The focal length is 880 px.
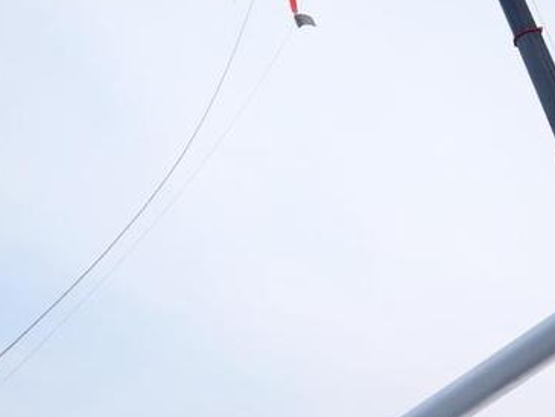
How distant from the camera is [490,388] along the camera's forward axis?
8.48 m

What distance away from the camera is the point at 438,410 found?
349 inches

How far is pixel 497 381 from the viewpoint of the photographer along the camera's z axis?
8.39 m

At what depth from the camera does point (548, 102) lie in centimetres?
1477

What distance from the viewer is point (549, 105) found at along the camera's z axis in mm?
14732
